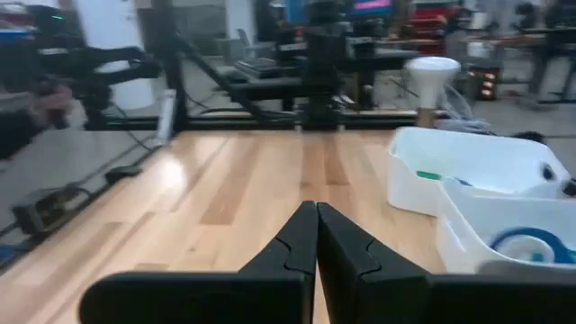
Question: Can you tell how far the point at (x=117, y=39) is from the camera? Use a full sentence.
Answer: The distance between the lens and the point at (x=117, y=39) is 3.264 m.

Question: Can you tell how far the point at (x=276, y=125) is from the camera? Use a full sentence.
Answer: The distance between the lens and the point at (x=276, y=125) is 0.762 m.

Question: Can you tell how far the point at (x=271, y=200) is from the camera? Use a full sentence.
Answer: The distance between the lens and the point at (x=271, y=200) is 0.452 m.

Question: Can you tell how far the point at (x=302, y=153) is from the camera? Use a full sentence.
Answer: The distance between the lens and the point at (x=302, y=153) is 0.617 m.

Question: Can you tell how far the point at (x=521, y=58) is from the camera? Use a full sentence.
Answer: The distance between the lens and the point at (x=521, y=58) is 4.674 m.

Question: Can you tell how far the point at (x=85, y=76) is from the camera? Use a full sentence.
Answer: The distance between the lens and the point at (x=85, y=76) is 0.720 m.

